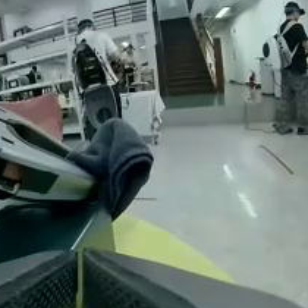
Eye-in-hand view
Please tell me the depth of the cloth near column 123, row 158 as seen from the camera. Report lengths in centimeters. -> 19.3 cm
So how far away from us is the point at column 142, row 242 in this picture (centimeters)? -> 26.7 cm
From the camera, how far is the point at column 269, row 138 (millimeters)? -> 2929 mm
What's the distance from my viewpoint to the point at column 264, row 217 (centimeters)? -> 146.6 cm
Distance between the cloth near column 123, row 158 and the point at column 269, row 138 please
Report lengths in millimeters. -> 3138 mm
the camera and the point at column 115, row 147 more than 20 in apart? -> no
